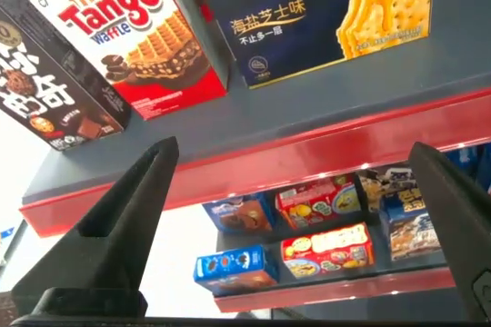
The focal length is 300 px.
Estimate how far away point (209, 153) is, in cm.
23.4
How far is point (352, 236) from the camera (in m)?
0.48
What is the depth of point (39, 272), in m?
0.07
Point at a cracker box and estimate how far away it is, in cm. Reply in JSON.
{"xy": [335, 250], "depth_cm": 47.8}
